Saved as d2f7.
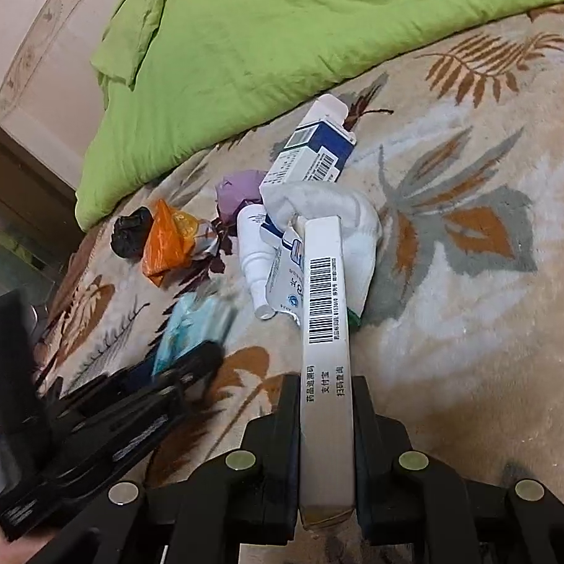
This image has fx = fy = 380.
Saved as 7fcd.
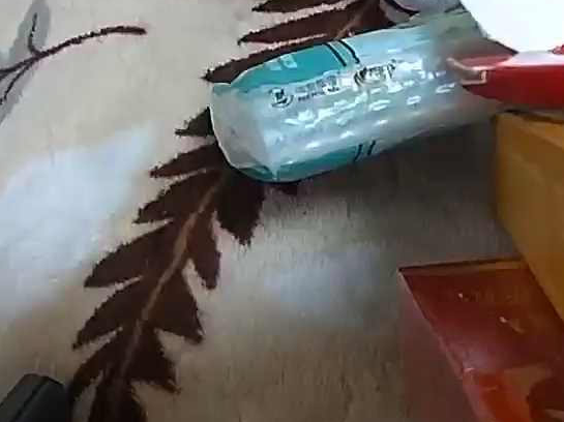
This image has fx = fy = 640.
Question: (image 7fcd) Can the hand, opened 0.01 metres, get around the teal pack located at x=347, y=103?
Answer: No.

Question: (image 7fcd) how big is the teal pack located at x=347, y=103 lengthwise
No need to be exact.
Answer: 0.04 metres.

